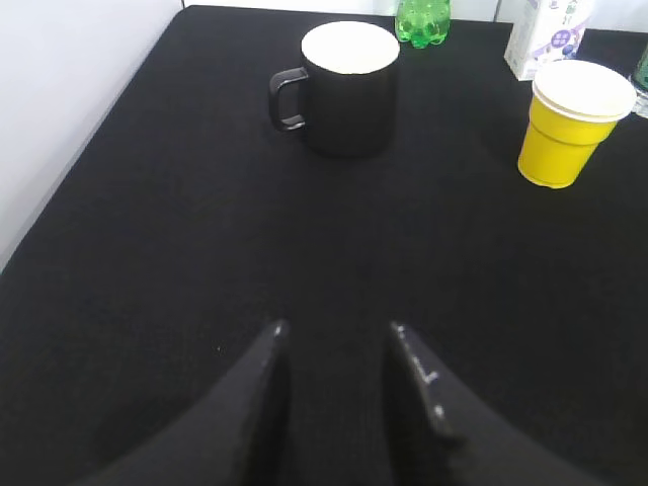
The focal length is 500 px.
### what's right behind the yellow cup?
a white carton with purple markings is standing just behind it.

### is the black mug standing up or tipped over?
it's standing upright.

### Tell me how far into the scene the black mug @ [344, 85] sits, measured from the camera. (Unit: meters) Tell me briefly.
Close to 0.385 metres.

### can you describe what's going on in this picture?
a robot gripper is pointing down at a mostly empty black tabletop. toward the back there's a black mug, a yellow cup, a white carton with purple markings and some green bottles partly cut off by the edge of the photo. the wall behind and to the left is white.

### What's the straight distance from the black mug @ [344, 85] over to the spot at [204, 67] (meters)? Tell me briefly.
roughly 0.212 metres

